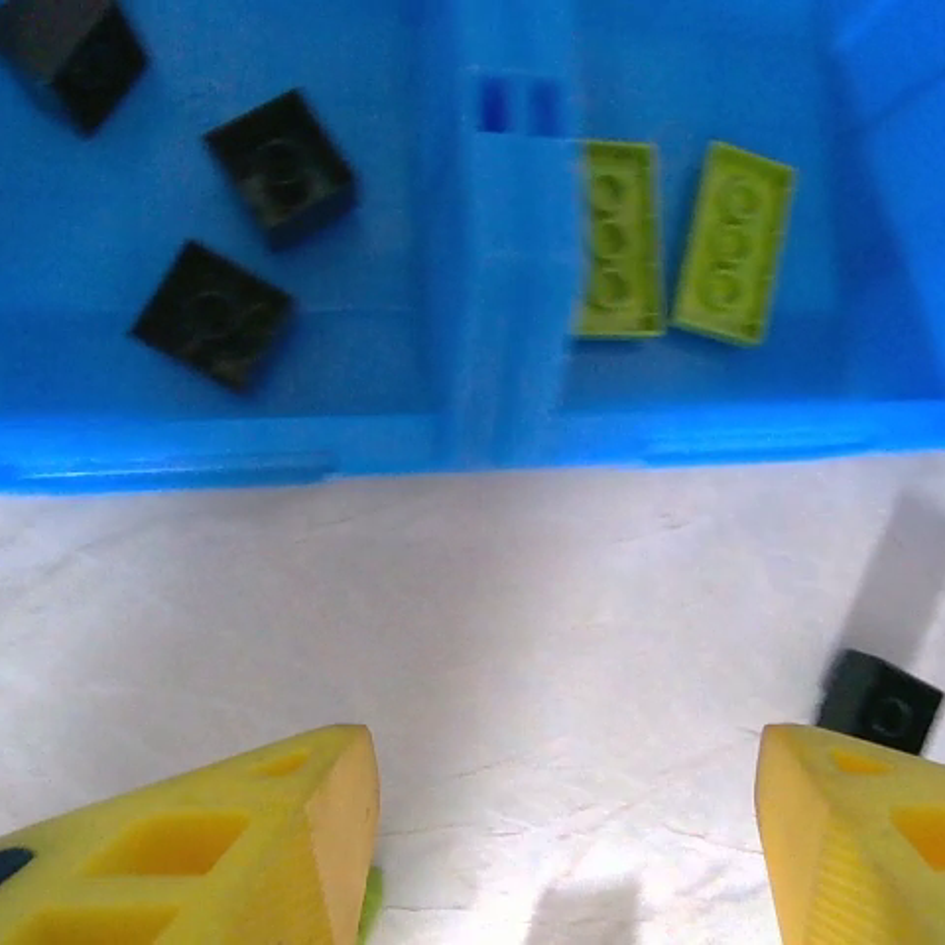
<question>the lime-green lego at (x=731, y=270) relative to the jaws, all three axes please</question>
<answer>Right: 0.058 m, up: 0.020 m, forward: 0.199 m.</answer>
